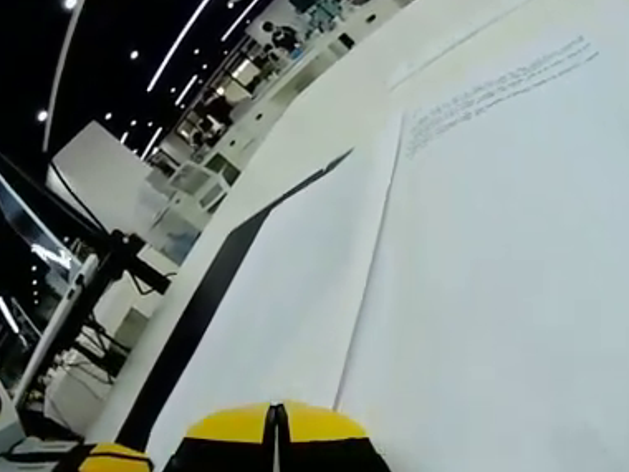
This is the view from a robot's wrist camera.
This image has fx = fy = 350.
* **more distant: point (123, 252) or point (350, 192):** Point (123, 252)
* **point (138, 307) vs point (321, 277) closest:** Point (321, 277)
* **point (224, 236)-point (507, 310) closer to camera:** Point (507, 310)
* **estimated depth of point (156, 433):** 20.9 cm
